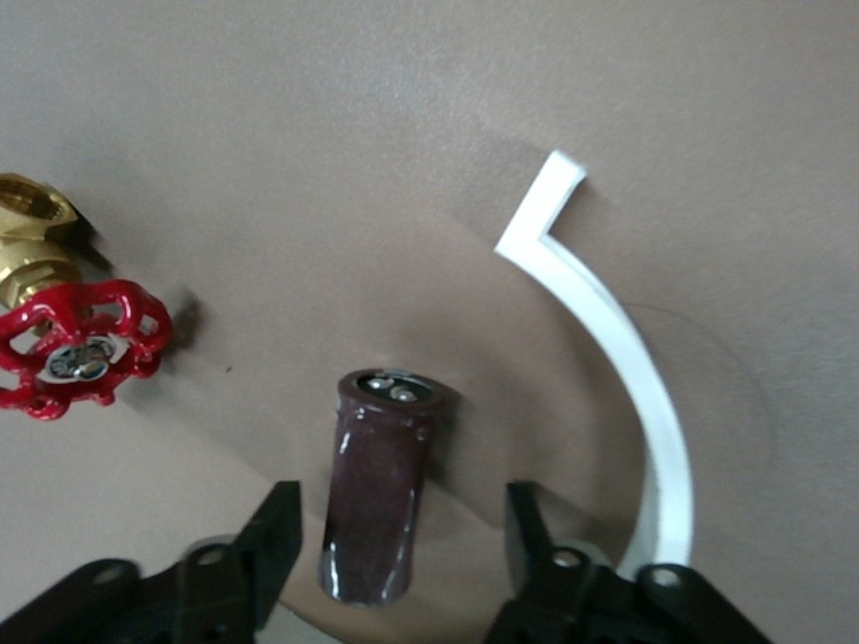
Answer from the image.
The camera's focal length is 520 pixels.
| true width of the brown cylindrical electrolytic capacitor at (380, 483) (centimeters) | 2.5 |
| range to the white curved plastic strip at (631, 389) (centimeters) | 12.1 |
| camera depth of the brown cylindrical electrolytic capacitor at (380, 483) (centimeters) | 13.7 |
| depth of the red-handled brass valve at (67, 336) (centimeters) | 13.4 |
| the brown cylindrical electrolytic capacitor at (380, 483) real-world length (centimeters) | 6.5 |
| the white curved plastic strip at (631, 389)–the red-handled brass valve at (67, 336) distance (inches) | 5.6 |
